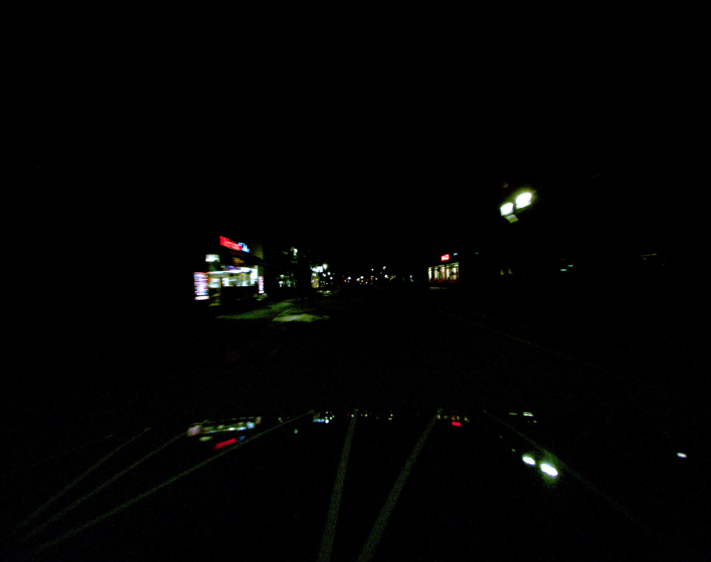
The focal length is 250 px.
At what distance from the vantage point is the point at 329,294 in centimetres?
2490

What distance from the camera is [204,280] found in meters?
11.7

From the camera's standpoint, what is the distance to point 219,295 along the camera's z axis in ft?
42.9

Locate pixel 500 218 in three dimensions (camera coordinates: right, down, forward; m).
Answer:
(13.12, -5.91, 22.76)

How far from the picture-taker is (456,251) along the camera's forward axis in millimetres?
14995

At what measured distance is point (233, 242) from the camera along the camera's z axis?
1459cm

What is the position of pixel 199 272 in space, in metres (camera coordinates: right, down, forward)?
(-7.22, -0.50, 11.45)

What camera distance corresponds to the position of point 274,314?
13.2 metres

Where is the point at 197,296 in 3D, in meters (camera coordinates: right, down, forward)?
(-7.09, 0.56, 11.12)

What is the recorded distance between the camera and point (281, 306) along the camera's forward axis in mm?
17497

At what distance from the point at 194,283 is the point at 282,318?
13.5 feet

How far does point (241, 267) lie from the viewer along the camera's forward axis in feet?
51.5

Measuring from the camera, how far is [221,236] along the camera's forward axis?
1337 centimetres

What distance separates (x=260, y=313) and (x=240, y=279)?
5.97 meters
